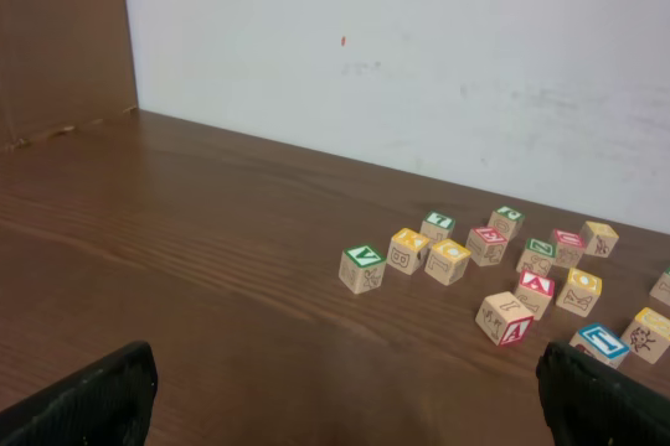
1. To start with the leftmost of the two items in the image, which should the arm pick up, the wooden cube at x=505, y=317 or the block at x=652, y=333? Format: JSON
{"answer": "the wooden cube"}
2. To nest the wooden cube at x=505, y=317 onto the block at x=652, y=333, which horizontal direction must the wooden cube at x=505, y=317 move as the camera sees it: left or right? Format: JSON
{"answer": "right"}
